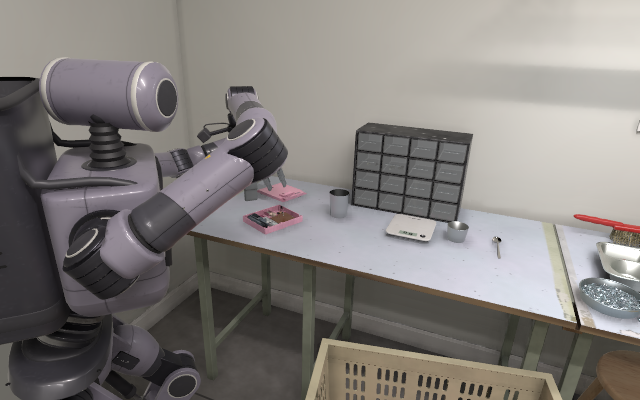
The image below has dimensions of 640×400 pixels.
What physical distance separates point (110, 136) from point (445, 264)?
94.5 centimetres

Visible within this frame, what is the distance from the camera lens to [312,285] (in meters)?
1.382

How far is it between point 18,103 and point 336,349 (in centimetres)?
92.7

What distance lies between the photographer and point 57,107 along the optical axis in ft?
2.601

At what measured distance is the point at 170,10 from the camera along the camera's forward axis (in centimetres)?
184.2

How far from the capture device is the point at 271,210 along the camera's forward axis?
5.081ft

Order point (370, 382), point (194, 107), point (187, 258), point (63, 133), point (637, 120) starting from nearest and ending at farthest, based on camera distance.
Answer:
1. point (370, 382)
2. point (637, 120)
3. point (63, 133)
4. point (194, 107)
5. point (187, 258)

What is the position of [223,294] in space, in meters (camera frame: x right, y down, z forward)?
(-0.540, 0.529, 2.330)

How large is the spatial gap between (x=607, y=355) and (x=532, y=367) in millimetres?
355

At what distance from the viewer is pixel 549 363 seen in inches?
69.54

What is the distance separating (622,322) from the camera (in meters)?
1.009

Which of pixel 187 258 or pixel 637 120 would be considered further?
pixel 187 258

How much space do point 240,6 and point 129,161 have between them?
1.165m

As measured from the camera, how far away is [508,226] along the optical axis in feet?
4.915

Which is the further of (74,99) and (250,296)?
(250,296)

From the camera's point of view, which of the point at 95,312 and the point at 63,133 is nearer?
the point at 95,312

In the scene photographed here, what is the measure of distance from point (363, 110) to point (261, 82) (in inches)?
18.95

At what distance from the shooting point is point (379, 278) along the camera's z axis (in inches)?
46.22

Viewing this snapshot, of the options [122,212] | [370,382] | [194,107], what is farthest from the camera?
[194,107]

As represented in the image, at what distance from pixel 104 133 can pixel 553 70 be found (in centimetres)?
138.0

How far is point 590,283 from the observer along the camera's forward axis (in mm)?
1138

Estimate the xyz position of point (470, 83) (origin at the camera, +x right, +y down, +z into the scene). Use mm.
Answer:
(548, -424, 1516)

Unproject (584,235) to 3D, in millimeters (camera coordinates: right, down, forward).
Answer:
(920, 123, 1447)
